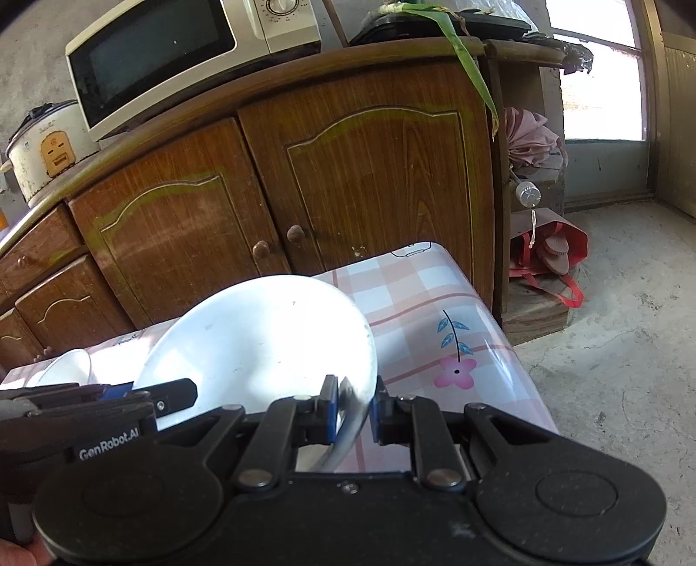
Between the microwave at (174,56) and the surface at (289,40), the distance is 195 mm.
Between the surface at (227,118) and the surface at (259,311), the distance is 357 mm.
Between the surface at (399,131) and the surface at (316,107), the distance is 125 mm.
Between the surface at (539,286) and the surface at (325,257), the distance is 561 mm.
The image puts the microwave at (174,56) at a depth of 357 mm.
